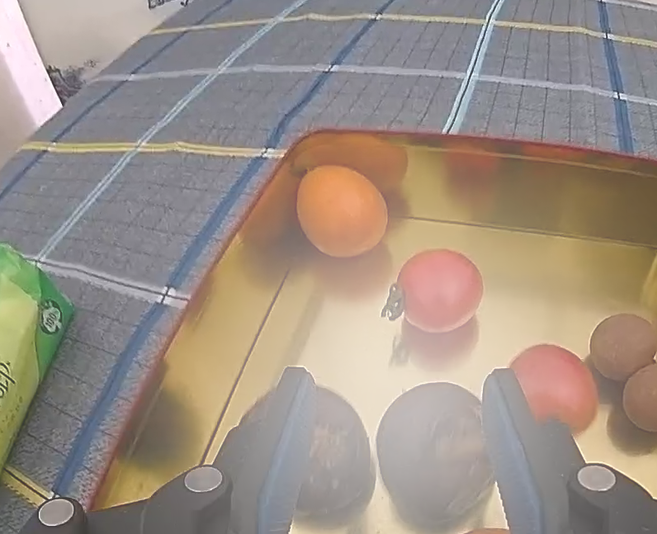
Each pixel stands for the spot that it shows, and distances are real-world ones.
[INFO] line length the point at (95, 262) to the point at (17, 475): 121 millimetres.
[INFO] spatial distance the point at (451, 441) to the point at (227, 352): 87 millimetres.
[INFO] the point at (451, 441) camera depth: 131 millimetres.
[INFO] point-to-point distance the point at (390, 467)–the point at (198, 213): 178 millimetres.
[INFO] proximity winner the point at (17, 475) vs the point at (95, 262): The point at (17, 475).
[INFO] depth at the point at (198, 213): 268 millimetres.
